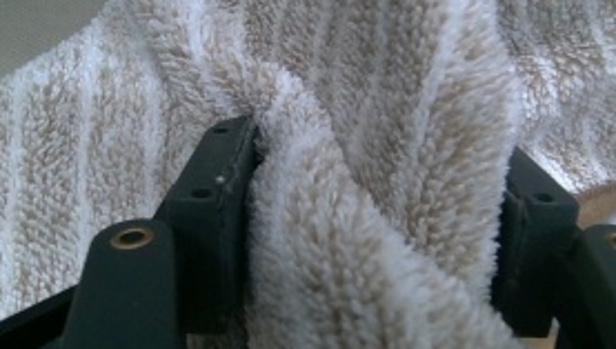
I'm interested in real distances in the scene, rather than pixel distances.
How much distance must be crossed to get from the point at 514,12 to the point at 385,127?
0.132 ft

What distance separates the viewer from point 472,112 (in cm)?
7.8

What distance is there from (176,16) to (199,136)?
0.03 m

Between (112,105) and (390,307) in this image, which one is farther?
(112,105)

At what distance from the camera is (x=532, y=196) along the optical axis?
75 millimetres

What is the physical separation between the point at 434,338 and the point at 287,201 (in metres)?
0.03

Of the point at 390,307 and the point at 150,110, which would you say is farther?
the point at 150,110

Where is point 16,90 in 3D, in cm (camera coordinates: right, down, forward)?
(-6.3, -1.8, 10.3)

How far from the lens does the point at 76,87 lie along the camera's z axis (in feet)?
0.35

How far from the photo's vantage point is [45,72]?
107 millimetres

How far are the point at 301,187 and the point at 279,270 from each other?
0.57 inches

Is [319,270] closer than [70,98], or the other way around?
[319,270]

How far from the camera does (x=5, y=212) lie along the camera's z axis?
0.313 ft

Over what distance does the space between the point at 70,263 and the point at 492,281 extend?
7.7cm

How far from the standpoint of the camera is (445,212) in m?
0.08

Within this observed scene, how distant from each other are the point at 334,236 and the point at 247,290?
17 mm

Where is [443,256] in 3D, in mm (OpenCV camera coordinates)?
(22, 13, 78)

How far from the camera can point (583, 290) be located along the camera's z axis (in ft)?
0.22

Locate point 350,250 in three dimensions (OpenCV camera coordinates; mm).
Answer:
(6, 11, 75)

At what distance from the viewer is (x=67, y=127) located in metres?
0.10

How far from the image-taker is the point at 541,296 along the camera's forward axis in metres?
0.08
